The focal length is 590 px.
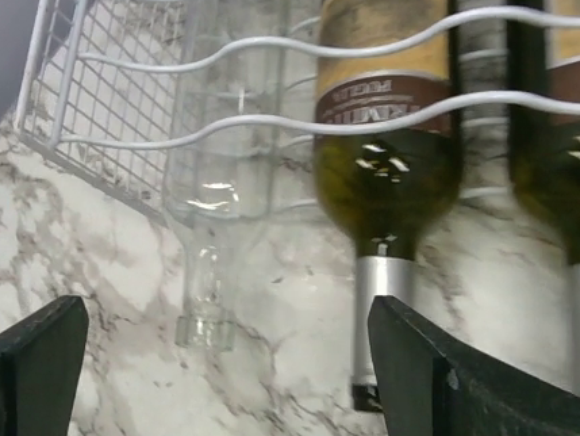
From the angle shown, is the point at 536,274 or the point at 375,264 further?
the point at 536,274

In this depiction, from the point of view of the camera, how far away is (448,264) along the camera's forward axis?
1.037 feet

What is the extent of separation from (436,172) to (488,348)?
0.10m

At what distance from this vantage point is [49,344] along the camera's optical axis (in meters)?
0.12

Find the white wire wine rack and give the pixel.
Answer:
(80, 83)

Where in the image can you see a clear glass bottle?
(226,164)

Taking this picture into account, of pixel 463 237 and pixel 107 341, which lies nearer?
pixel 463 237

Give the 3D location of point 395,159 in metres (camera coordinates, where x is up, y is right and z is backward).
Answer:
(0.026, 0.047, -0.269)

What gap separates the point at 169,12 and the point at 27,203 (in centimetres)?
17.7

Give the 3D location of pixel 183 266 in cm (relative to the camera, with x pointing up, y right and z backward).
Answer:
(-3.0, -6.8, -36.5)

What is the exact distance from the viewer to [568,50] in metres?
0.25

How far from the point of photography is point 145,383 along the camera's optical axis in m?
0.35

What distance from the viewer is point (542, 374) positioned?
28.6cm

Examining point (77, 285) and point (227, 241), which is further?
point (77, 285)

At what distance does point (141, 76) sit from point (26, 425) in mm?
358

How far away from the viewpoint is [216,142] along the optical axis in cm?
38.5

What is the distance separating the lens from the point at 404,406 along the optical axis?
11.5 centimetres

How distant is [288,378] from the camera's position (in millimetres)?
322
